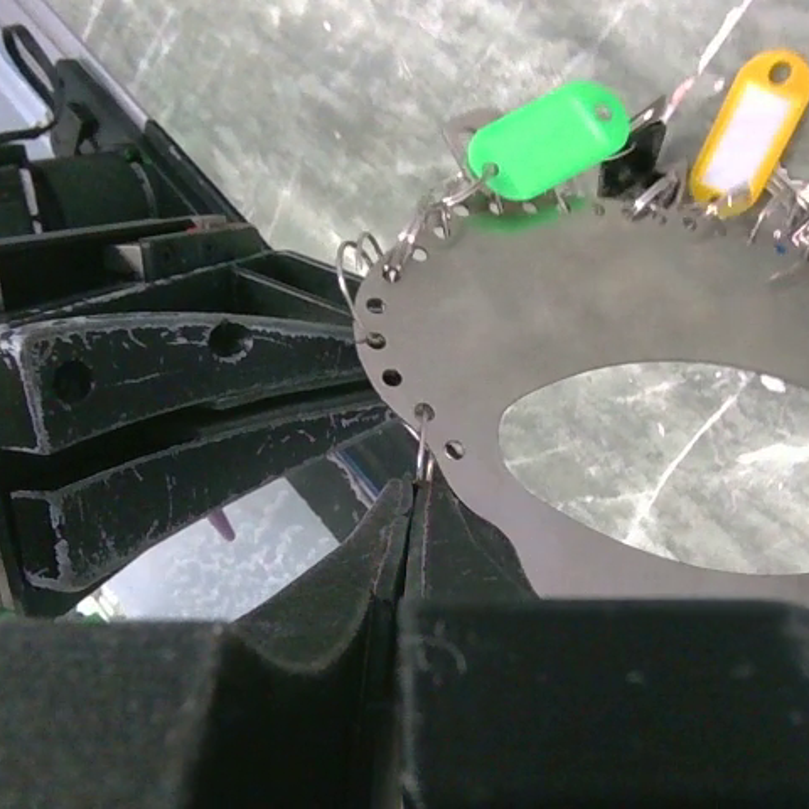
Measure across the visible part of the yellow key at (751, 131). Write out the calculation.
True size ≈ 2.1 cm
Edges: (718, 114), (784, 148)
Size in the image = √((784 − 718)² + (148 − 114)²) = 74 px
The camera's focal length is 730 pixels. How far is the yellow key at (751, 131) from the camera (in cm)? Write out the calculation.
Distance = focal length × true size / size in the image = 730 × 2.1 / 74 = 20.7 cm
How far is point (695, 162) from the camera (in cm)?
23.5
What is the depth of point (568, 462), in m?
0.31
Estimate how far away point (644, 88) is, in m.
0.24
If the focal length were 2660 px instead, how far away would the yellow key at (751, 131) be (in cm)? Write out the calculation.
Distance = focal length × true size / size in the image = 2660 × 2.1 / 74 = 75.5 cm
